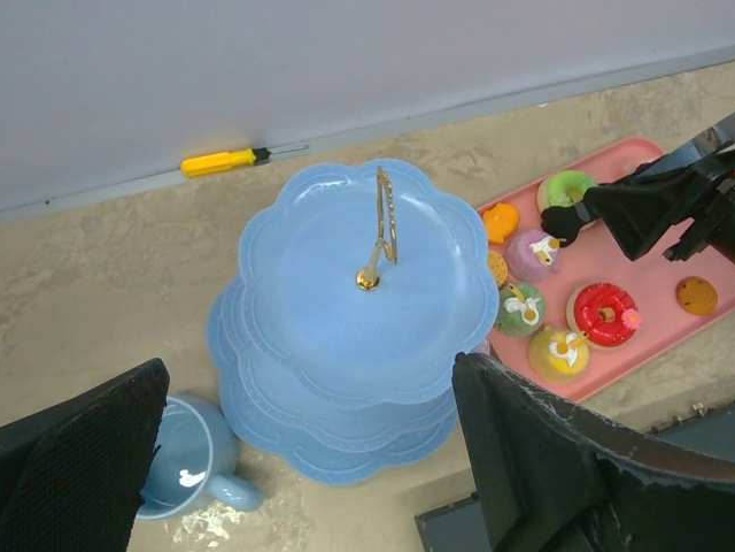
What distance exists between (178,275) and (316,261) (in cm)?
25.9

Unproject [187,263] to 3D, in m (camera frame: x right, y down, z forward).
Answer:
(-0.190, -0.013, 0.510)

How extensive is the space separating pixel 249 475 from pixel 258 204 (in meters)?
0.28

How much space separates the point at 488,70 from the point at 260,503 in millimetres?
517

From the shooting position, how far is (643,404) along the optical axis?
1.652 feet

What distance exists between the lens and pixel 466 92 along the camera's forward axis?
23.93 inches

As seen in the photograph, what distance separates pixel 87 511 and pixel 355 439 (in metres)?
0.27

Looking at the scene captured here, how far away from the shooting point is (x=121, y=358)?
1.553 feet

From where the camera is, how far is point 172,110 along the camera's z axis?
487 millimetres

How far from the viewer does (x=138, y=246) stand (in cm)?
51.2

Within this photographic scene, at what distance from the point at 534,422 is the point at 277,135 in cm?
52.9

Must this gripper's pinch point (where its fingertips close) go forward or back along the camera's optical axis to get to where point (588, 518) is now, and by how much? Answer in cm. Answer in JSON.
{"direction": "back", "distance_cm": 6.9}

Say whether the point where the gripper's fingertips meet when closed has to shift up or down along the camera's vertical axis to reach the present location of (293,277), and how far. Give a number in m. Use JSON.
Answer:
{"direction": "up", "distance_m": 0.025}

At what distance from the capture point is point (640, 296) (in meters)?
0.54

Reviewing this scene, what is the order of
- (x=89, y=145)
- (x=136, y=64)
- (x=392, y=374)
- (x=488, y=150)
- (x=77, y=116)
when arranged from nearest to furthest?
(x=392, y=374)
(x=136, y=64)
(x=77, y=116)
(x=89, y=145)
(x=488, y=150)

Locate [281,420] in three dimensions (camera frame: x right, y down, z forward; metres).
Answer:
(-0.062, 0.104, 0.352)

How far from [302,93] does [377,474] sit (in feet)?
1.28

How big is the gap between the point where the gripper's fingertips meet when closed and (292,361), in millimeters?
140

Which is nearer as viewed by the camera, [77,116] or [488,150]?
[77,116]

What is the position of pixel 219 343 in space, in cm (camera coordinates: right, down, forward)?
(-14.4, 6.5, 47.3)

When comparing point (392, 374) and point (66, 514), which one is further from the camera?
point (392, 374)

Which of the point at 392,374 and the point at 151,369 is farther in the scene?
the point at 392,374

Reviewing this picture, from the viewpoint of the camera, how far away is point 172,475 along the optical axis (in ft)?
1.30

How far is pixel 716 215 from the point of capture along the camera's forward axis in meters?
0.38

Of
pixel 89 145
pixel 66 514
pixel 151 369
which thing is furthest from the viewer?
pixel 89 145

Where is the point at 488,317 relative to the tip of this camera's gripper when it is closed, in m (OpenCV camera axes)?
(0.086, -0.002, 0.146)

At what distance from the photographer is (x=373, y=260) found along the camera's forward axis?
11.75 inches
